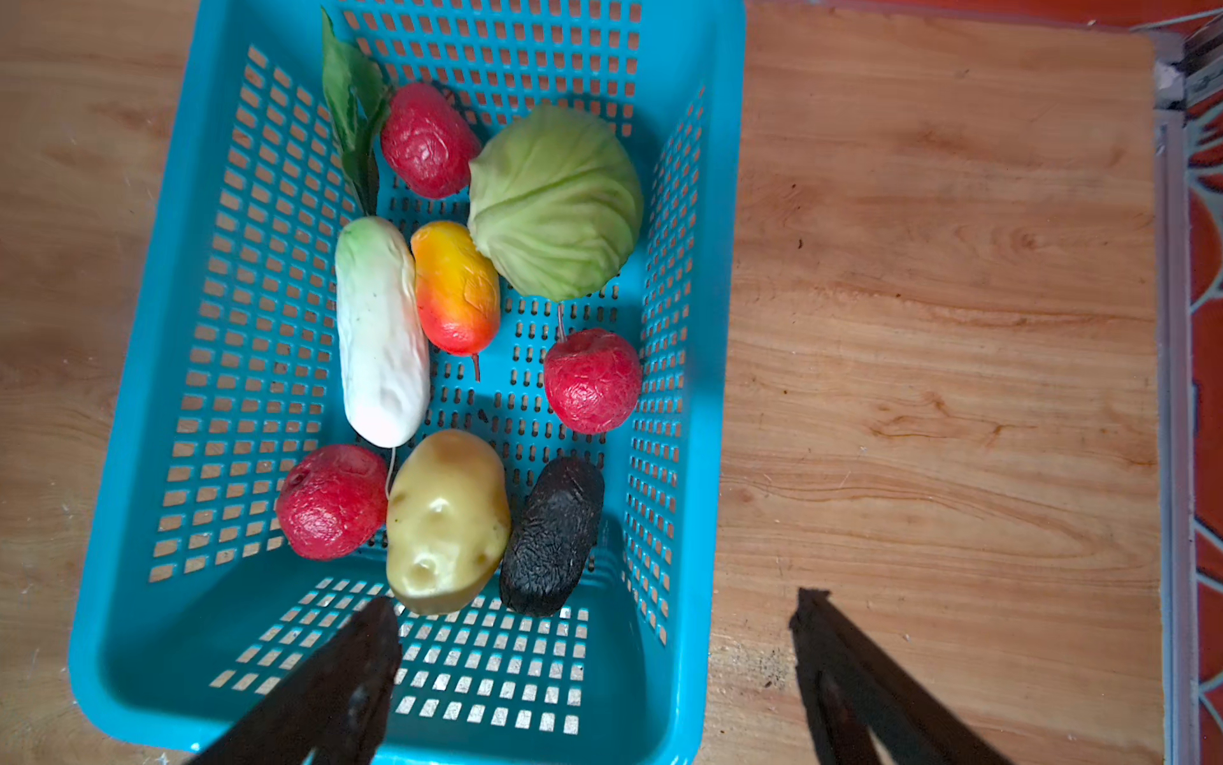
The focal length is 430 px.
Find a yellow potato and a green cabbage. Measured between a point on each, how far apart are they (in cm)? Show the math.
Yellow potato: at (448, 514), depth ≈ 22.9 cm
Green cabbage: at (554, 224), depth ≈ 21.7 cm
Gap in the image plane ≈ 15.3 cm
Depth gap = 22.9 − 21.7 = 1.2 cm
Straight-line distance = √(gap in the image plane² + depth gap²) = √(15.3² + 1.2²) = 15.3 cm
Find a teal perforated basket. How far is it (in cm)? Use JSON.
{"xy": [206, 609], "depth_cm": 21.6}
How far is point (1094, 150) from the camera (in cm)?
29.9
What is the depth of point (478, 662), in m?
0.22
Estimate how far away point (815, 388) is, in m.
0.29
